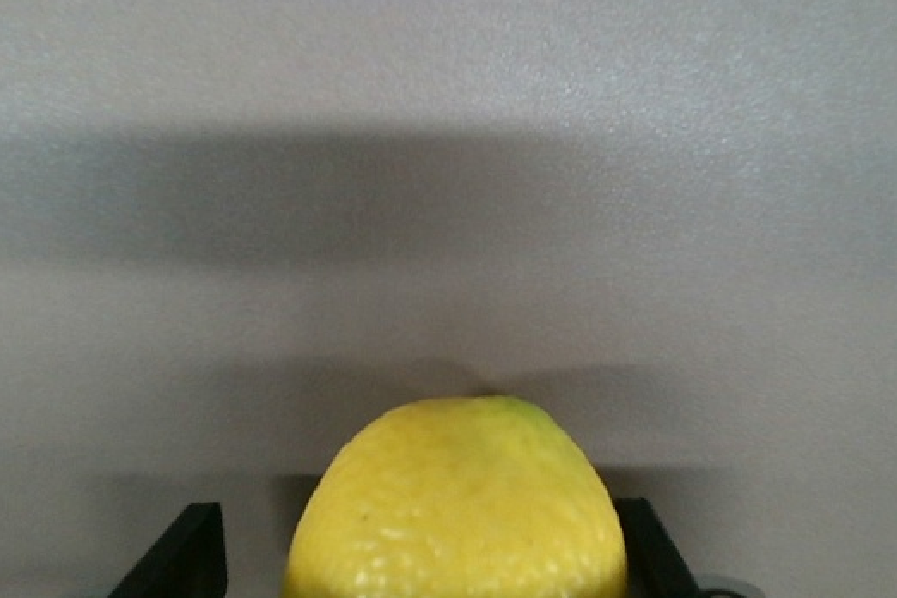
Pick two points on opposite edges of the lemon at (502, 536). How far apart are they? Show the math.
True span ≈ 6.1 cm
Endpoints: (294, 536), (621, 536)
Apparent span = 621 - 294 = 327 px
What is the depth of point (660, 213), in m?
0.142
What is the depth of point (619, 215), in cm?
14.2
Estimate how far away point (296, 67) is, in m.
0.139
